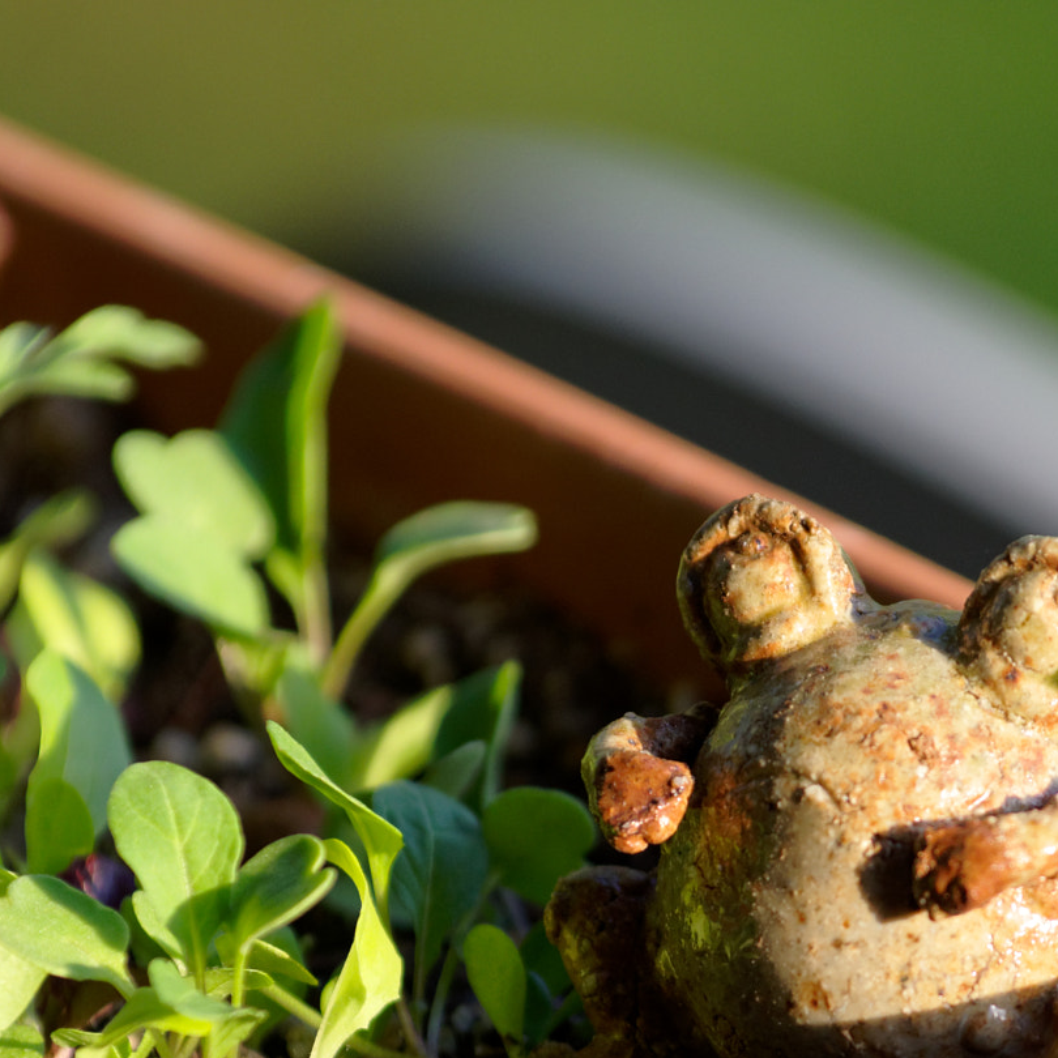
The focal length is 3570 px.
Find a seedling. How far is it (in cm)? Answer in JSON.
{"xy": [200, 973], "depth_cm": 37.6}
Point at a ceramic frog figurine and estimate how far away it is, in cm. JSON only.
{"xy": [874, 844], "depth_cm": 35.4}
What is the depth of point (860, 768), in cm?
35.5
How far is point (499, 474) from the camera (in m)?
0.505
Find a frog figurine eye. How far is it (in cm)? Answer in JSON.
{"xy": [762, 583], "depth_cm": 37.0}
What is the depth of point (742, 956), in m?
0.360
